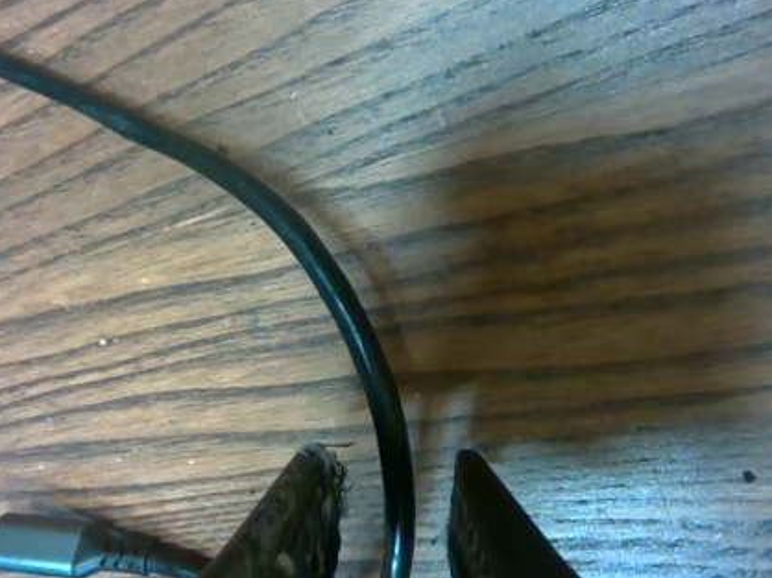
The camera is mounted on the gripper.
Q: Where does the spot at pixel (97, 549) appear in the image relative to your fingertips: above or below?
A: Below.
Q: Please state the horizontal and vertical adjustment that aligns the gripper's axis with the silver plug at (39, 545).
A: Left 81 mm and down 42 mm.
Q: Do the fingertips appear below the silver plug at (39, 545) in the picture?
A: No.
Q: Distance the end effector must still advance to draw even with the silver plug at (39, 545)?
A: ~21 mm.
